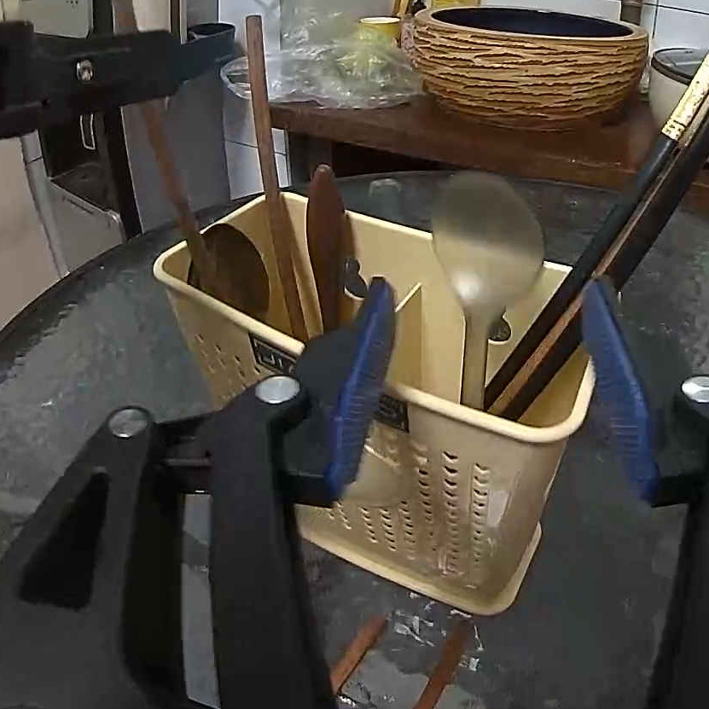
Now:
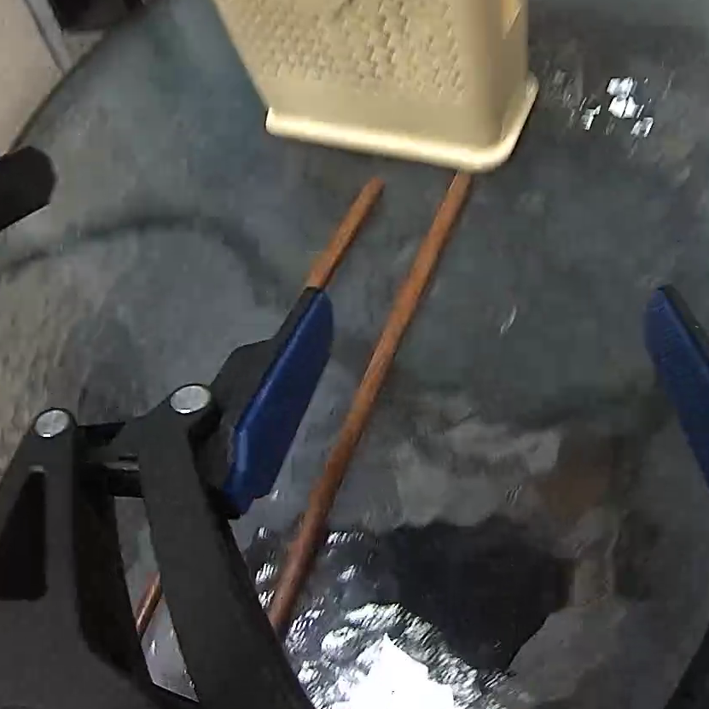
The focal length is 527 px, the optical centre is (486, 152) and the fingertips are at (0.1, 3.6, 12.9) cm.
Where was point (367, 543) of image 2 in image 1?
out of view
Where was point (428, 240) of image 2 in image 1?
[430, 680]
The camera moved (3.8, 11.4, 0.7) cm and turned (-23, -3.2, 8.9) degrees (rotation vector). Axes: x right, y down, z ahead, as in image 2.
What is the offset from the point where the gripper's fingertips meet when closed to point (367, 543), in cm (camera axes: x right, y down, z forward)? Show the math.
In image 1: out of view, so can't triangulate
Estimated depth ≈ 12.0 cm
Right of the camera ≈ -3.5 cm
Down from the camera ≈ 11.4 cm
Offset = (right, down, depth) - fingertips = (-3.5, 11.4, 12.0) - (0.1, 3.6, 12.9) = (-3.6, 7.8, -0.9) cm
Between the fingers? no
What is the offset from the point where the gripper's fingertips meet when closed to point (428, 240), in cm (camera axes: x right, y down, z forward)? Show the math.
In image 1: (430, 680)
Lens distortion: too large to triangulate
Estimated depth ≈ 19.8 cm
Right of the camera = (x - centre x) · depth / focal length = (428 - 486) · 19.8 / 527 = -2.2 cm
Down from the camera = (y - centre y) · depth / focal length = (240 - 152) · 19.8 / 527 = 3.3 cm
Offset = (right, down, depth) - fingertips = (-2.2, 3.3, 19.8) - (0.1, 3.6, 12.9) = (-2.3, -0.3, 6.9) cm
Between the fingers? no
